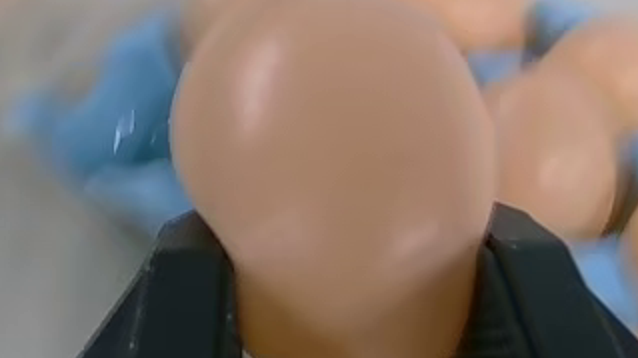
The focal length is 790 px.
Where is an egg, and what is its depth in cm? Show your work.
Position in the image: (333, 139)
Endpoints: (217, 233), (491, 128)
Span in pixels = sqrt((491 - 217)^2 + (233 - 128)^2) = 293 px
Actual span ≈ 3.2 cm
Depth = focal length * actual span / span in pixels = 790 * 3.2 / 293 = 8.6 cm
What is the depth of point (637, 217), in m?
0.174
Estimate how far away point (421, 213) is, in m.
0.078
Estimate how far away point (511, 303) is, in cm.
7.0
